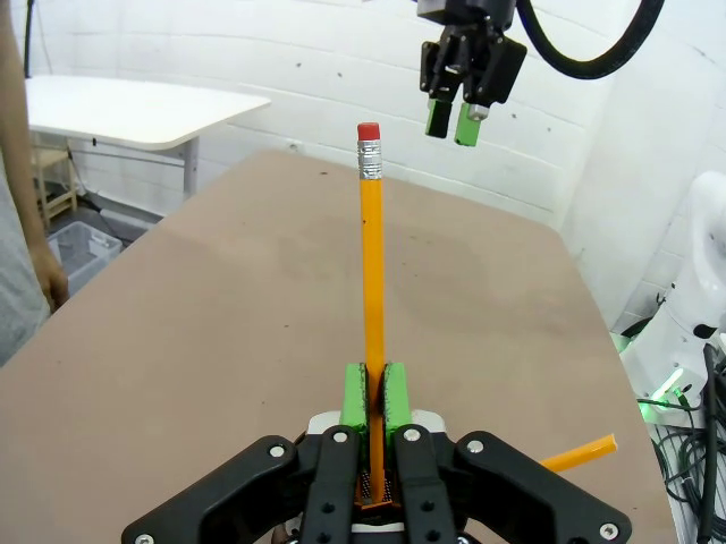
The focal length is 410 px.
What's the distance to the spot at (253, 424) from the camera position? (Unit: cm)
27.8
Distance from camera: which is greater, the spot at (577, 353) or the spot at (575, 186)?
spot at (575, 186)
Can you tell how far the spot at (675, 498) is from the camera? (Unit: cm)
40.5
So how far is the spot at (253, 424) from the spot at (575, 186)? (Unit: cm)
158.3
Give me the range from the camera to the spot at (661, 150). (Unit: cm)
126.8
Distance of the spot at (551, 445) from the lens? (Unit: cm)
31.0
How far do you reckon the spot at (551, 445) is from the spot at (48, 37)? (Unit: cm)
252.8
